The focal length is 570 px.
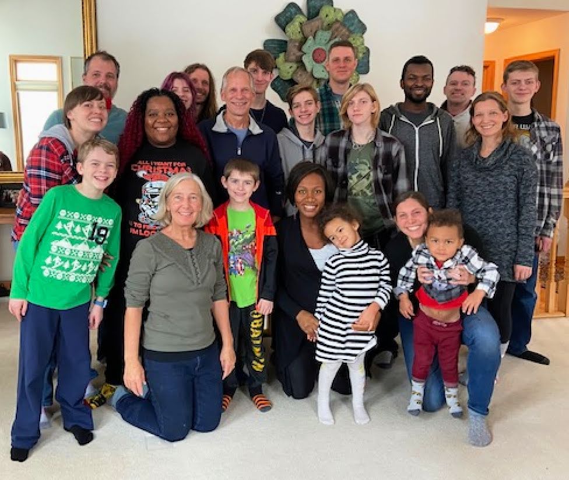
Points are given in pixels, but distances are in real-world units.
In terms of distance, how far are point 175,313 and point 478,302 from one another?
1.23 meters

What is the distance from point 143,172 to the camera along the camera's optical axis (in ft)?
7.84

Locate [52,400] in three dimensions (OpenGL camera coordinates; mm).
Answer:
(-1029, -709, -2516)

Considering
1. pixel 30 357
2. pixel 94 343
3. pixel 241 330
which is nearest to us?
pixel 30 357

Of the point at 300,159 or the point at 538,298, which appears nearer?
the point at 300,159

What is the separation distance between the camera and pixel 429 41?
4570mm

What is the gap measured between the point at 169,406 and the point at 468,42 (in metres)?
3.84

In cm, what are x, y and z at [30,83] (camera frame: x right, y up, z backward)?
(-168, 103, -374)

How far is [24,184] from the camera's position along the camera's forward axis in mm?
2240

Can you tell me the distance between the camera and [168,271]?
2213 millimetres

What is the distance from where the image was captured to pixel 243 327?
2574 millimetres

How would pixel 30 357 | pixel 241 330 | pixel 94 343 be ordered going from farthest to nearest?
pixel 94 343 > pixel 241 330 > pixel 30 357

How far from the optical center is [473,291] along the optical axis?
2412mm

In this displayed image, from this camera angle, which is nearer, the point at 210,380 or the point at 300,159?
the point at 210,380

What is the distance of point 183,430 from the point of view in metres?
2.27

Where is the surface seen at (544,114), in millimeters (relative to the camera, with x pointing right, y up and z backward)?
(3022, 1459, -6598)

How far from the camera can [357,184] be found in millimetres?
2674

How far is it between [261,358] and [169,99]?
3.98ft

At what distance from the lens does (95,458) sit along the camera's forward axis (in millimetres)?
2135

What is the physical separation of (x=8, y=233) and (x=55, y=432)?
2.35 metres

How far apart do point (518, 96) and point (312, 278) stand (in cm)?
144

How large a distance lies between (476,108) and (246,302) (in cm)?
137
